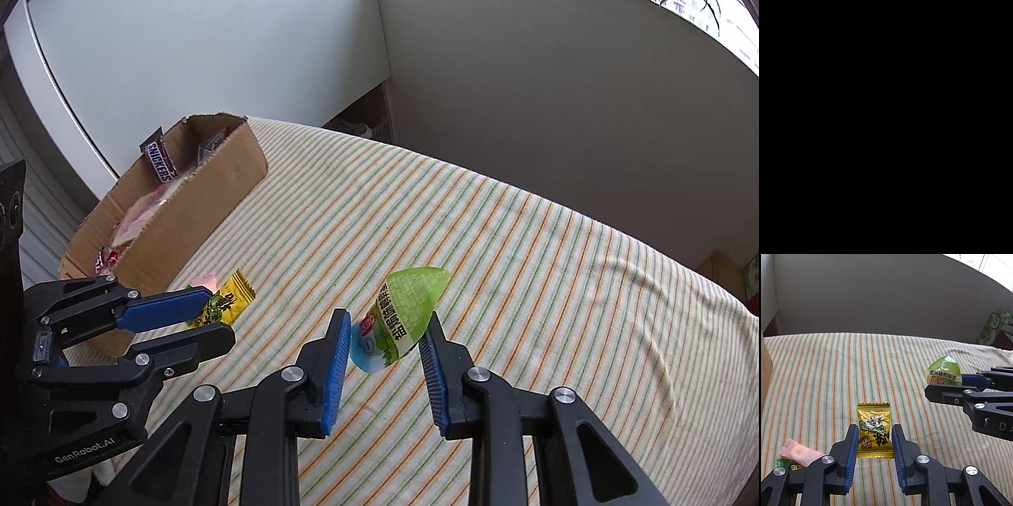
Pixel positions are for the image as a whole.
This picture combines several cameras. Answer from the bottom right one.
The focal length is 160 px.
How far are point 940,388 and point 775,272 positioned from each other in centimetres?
69.2

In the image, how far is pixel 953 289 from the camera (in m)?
0.625

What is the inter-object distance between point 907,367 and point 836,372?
10.6 centimetres

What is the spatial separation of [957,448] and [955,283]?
0.719 meters

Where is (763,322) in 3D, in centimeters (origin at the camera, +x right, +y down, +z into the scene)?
(-43.1, -21.5, 42.3)

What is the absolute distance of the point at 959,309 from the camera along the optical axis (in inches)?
28.06

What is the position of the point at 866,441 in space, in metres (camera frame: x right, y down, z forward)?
(-0.014, 0.044, 0.110)

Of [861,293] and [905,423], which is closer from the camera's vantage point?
[905,423]

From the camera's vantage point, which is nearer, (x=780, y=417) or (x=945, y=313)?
(x=780, y=417)

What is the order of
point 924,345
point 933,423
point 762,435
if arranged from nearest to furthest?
point 762,435, point 933,423, point 924,345

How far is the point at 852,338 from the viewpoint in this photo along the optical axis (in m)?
0.263

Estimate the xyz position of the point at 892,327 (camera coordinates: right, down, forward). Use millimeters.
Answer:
(31, -251, 739)

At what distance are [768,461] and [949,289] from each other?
2.698 feet

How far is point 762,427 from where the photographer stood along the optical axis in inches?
5.32

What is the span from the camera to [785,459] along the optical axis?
119 mm

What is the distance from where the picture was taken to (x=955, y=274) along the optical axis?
566mm

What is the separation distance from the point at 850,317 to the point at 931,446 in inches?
25.07

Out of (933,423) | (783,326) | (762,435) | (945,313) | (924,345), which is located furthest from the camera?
(945,313)

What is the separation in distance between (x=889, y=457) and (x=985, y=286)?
902 mm

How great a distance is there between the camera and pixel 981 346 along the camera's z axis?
0.358m

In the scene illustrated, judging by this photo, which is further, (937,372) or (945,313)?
(945,313)

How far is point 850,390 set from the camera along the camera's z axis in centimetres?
19.6

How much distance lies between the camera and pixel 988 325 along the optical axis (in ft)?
2.567
